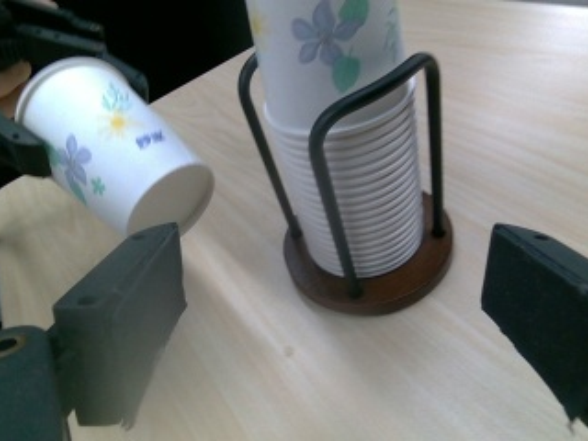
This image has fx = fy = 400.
Input: From this vantage point, how far off is pixel x=511, y=293 (cm)? Digits only.
Output: 8.7
Input: Which is the more faraway one, pixel x=135, y=366 or pixel x=438, y=35?
Output: pixel x=438, y=35
Input: In this picture, how far from the camera is pixel x=434, y=32 (cm)? Digits only.
Output: 44.9
Input: depth of pixel x=190, y=339
(Unit: cm) Digits only.
Output: 24.8
Input: Tell me the distance between the camera and pixel x=316, y=201. (Unit: cm) Digits only.
Output: 19.7
Input: How far apart are pixel x=190, y=339 and pixel x=135, y=366 in real space, point to point (cm)? Digits only.
Output: 18.6
Input: depth of pixel x=291, y=282
(Unit: cm) Digits only.
Output: 25.8
Input: How far does pixel x=291, y=282 sit from pixel x=434, y=32 (cm)? Digits only.
Output: 35.5
